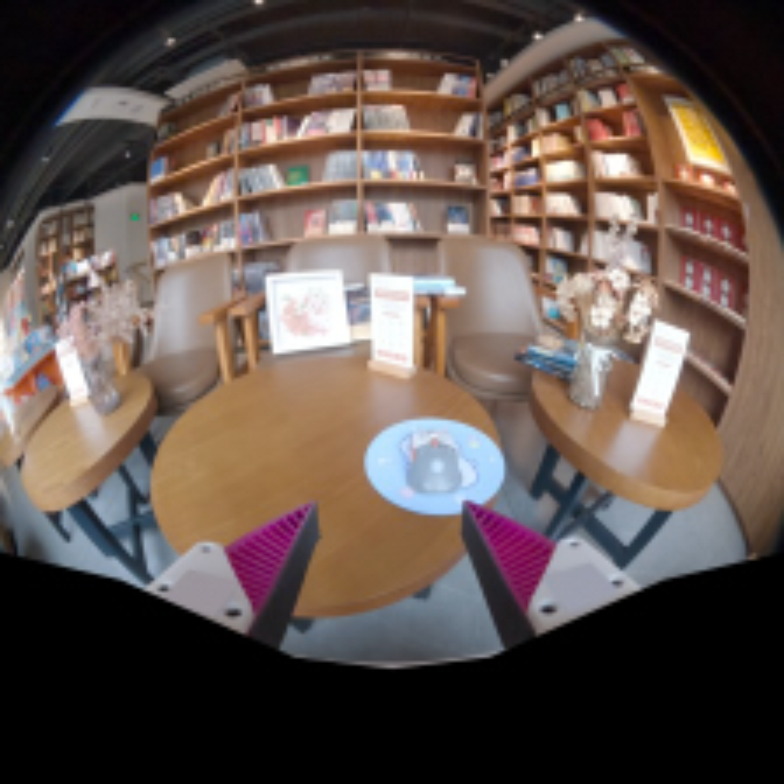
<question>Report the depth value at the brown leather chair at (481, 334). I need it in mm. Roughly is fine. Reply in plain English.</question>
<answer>The depth at the brown leather chair at (481, 334) is 1230 millimetres.</answer>
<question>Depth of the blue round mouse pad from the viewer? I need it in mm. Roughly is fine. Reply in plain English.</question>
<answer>From the viewpoint of this photo, the blue round mouse pad is 433 millimetres away.</answer>
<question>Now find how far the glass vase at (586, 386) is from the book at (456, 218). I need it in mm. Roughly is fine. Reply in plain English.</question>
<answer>In the real scene, the book at (456, 218) and the glass vase at (586, 386) are separated by 1813 millimetres, point to point.</answer>
